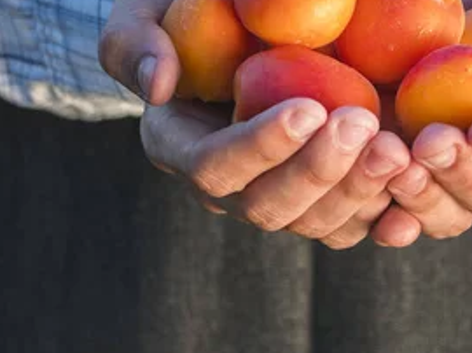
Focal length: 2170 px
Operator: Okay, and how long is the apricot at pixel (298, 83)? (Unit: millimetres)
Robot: 48 millimetres.
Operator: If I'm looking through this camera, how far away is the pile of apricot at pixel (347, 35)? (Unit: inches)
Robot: 31.3 inches.
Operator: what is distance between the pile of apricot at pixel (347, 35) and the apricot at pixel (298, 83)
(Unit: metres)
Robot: 0.058 metres.
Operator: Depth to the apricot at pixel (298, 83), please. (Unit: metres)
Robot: 0.742 metres.
